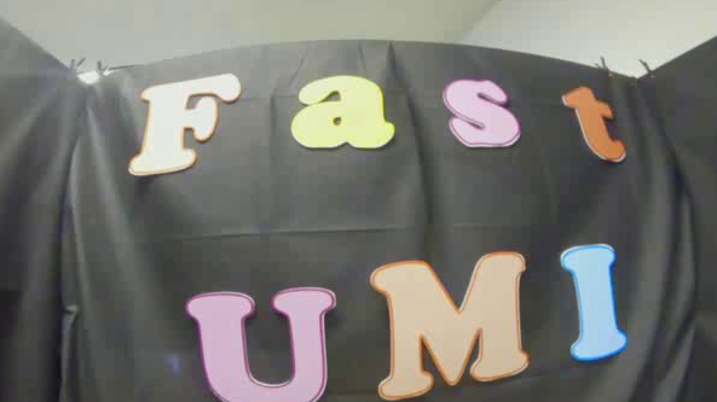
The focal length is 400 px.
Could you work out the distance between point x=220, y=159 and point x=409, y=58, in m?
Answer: 0.606 m
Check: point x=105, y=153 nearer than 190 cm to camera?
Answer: yes
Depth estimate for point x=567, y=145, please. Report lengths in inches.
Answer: 39.5 in
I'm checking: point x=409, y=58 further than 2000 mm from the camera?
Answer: no
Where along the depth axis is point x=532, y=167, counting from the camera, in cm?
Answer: 94.9 cm
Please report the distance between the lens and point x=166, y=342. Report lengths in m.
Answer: 0.679 m
